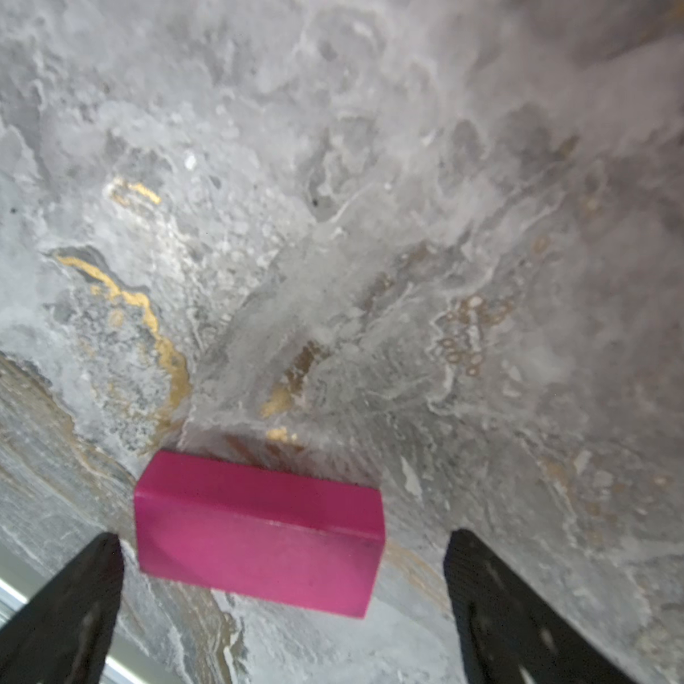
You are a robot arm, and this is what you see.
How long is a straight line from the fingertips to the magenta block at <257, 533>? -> About 0.5 inches.
